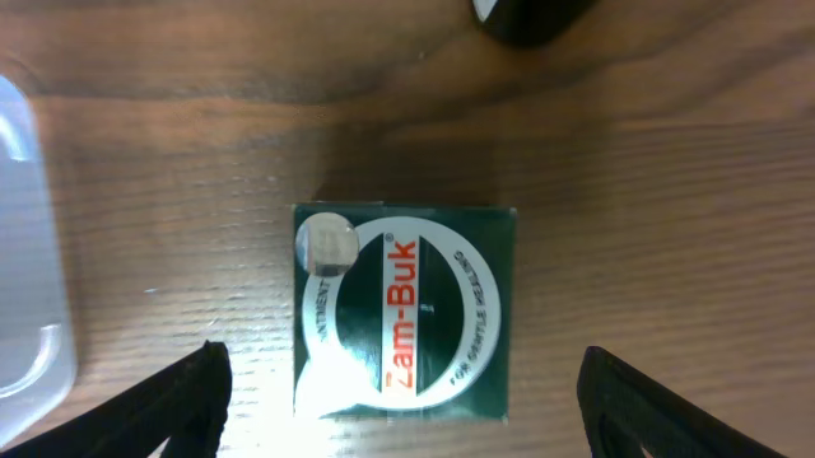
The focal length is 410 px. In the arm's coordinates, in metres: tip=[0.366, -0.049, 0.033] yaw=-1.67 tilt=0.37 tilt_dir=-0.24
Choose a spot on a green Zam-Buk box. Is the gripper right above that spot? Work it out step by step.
Green Zam-Buk box: pixel (403, 267)
Spot straight below the gripper: (399, 346)
Gap right in the picture: about 0.001 m
Gap up in the picture: about 0.022 m
Picture right, in the arm's axes = (cos(yaw), sin(yaw)) = (cos(-1.67), sin(-1.67)) = (-0.099, -0.995)
Picture up, in the arm's axes = (-sin(yaw), cos(yaw)) = (0.995, -0.099)
Move = gap right * picture right + gap up * picture up = 0.001 * (-0.099, -0.995) + 0.022 * (0.995, -0.099) = (0.022, -0.003) m
Goal = tip + move = (0.366, -0.049) + (0.022, -0.003) = (0.388, -0.052) m
Length of the move = sqrt(0.022^2 + (-0.003)^2) = 0.022 m
Lined up (within 0.02 m)? 0.022 >= 0.02, so no
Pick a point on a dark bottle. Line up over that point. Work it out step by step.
Dark bottle: pixel (525, 23)
Spot straight below the gripper: (399, 346)
Gap right in the picture: about 0.041 m
Gap up in the picture: about 0.099 m
Picture right, in the arm's axes = (cos(yaw), sin(yaw)) = (cos(-1.67), sin(-1.67)) = (-0.099, -0.995)
Picture up, in the arm's axes = (-sin(yaw), cos(yaw)) = (0.995, -0.099)
Move = gap right * picture right + gap up * picture up = 0.041 * (-0.099, -0.995) + 0.099 * (0.995, -0.099) = (0.094, -0.051) m
Goal = tip + move = (0.366, -0.049) + (0.094, -0.051) = (0.460, -0.100) m
Length of the move = sqrt(0.094^2 + (-0.051)^2) = 0.107 m
Lined up to begin with (within 0.02 m)? 0.107 >= 0.02, so no
